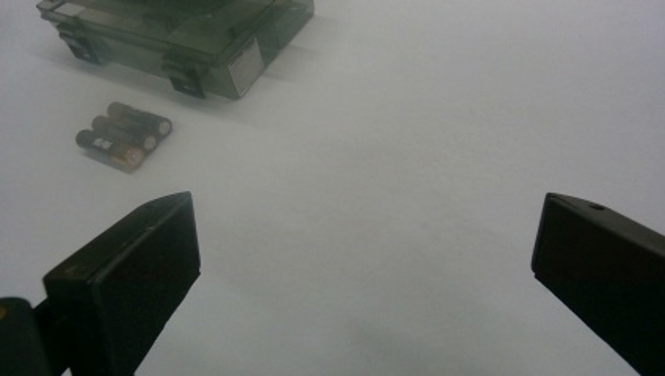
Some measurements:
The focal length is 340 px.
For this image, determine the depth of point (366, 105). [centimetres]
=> 24.4 centimetres
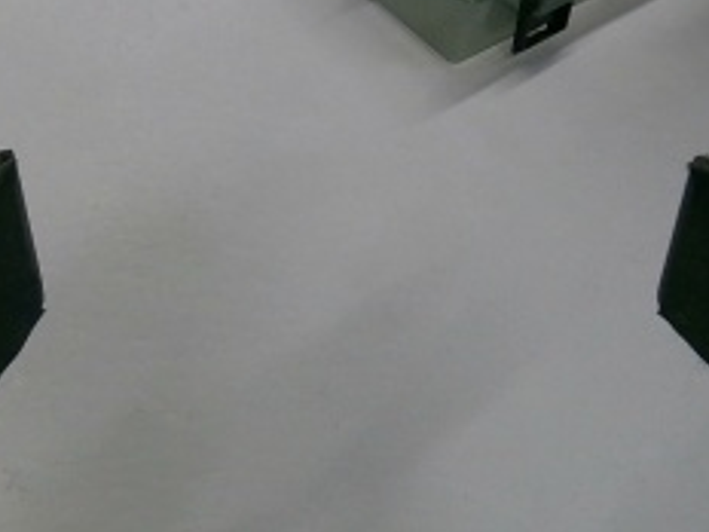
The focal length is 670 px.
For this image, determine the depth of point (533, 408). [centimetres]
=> 19.2 centimetres
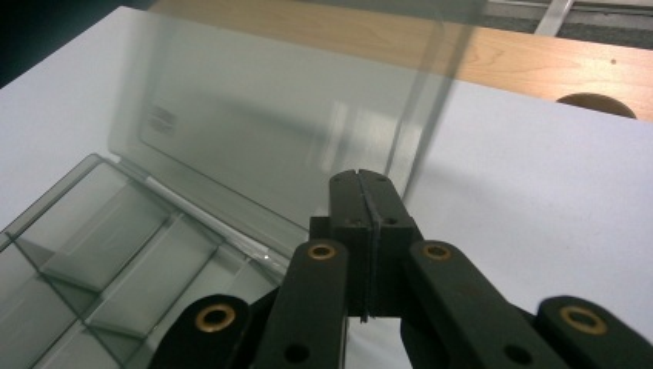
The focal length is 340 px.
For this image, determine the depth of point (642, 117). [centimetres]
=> 21.9 centimetres
